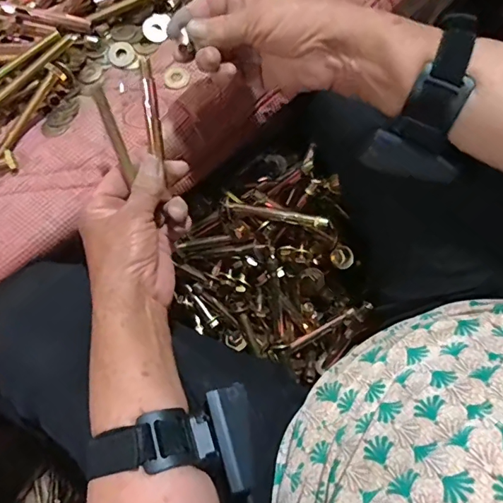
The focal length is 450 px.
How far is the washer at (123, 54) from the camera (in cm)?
42.7
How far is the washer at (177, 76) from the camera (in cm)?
42.1
